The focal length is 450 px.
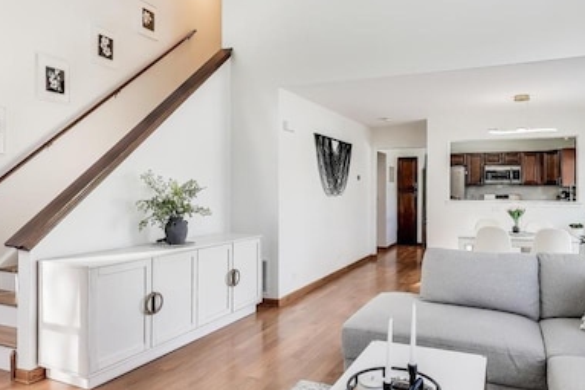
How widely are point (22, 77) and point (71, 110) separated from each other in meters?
0.57

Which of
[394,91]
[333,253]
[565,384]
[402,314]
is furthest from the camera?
[333,253]

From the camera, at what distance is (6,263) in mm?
4361

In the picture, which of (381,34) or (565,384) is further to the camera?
(381,34)

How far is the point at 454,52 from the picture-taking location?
376cm

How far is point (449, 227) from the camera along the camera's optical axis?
6239 millimetres

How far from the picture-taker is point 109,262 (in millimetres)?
3142

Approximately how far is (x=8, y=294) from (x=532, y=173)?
234 inches

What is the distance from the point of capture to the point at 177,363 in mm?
3447

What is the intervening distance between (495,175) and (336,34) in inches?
125

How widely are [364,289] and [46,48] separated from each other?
429cm

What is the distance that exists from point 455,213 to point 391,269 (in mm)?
1307

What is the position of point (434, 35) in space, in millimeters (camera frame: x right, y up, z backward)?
(1272, 1420, -3833)

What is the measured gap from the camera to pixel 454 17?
146 inches

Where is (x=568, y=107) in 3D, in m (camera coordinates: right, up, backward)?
(3.54, 1.11, -5.41)

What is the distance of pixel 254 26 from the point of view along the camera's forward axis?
4.85m

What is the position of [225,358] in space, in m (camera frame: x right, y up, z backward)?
(-0.48, -1.20, -3.51)

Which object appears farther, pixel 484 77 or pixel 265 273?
pixel 265 273

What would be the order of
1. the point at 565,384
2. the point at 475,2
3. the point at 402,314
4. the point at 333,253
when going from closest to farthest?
the point at 565,384
the point at 402,314
the point at 475,2
the point at 333,253

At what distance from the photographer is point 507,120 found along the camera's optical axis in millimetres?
5839

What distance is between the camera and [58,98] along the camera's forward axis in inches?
184

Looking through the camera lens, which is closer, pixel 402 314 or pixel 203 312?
pixel 402 314

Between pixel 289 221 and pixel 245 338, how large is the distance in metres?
1.51
